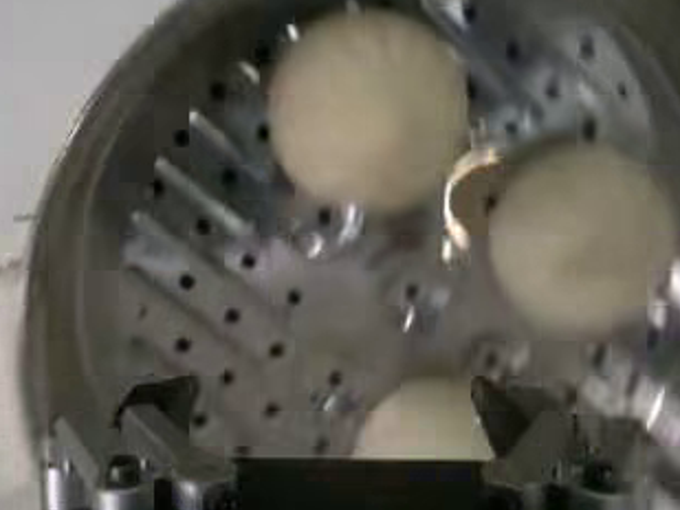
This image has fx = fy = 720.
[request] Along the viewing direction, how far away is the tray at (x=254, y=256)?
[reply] 11.9 inches
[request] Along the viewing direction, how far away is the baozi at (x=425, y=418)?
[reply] 12.0 inches
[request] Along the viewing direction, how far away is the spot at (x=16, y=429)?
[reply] 9.7 inches
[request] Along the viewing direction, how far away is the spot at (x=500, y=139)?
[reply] 12.1 inches
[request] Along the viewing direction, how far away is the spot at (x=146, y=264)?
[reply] 11.6 inches
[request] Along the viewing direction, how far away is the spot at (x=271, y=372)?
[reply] 12.5 inches
